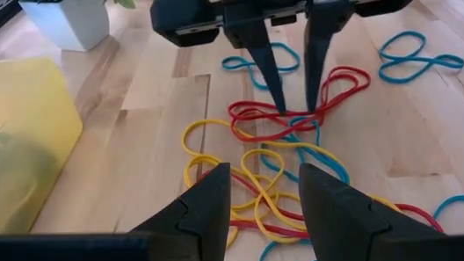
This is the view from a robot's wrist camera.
the translucent yellow bin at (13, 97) horizontal side vs hand: Left.
the translucent yellow bin offset from fingertips along pointing direction: 5.9 in.
